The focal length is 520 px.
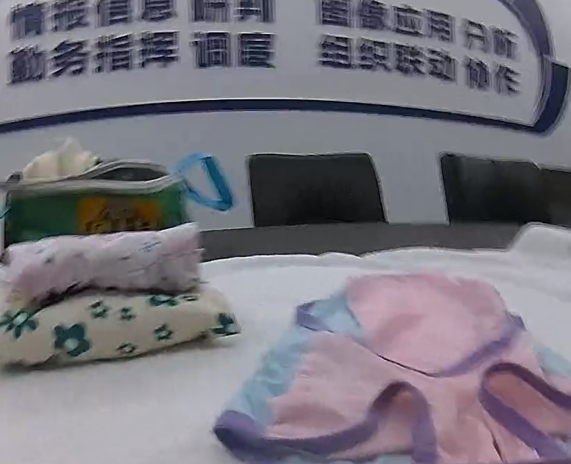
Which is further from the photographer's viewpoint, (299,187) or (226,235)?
(299,187)

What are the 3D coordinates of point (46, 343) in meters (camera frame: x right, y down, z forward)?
(-0.178, 0.076, 0.351)

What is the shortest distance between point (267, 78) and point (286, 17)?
38.6 centimetres

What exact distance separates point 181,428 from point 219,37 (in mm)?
2645

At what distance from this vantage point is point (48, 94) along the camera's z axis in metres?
2.430

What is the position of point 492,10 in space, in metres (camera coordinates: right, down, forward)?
(1.326, -1.537, 3.010)

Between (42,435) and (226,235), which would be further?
(226,235)

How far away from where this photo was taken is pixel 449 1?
293.4cm

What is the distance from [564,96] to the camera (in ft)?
10.560

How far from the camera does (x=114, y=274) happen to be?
381 millimetres

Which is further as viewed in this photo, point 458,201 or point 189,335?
point 458,201

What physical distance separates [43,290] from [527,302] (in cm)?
49.0

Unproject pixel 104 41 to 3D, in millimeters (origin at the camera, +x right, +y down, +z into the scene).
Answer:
(-908, -1047, 2475)

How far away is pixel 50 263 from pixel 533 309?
0.474 meters

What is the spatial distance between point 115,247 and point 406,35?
2914 mm

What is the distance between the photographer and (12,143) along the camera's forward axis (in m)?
2.405

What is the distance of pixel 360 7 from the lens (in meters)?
2.803

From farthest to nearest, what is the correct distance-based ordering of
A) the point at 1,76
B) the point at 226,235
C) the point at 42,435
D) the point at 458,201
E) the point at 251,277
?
the point at 1,76, the point at 458,201, the point at 226,235, the point at 251,277, the point at 42,435

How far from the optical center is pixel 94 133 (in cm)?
251.8

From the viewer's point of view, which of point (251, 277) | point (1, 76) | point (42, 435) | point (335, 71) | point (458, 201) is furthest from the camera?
point (335, 71)

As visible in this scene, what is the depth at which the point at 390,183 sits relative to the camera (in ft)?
9.741

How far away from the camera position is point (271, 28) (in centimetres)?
269.6

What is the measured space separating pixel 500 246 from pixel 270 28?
2151 mm
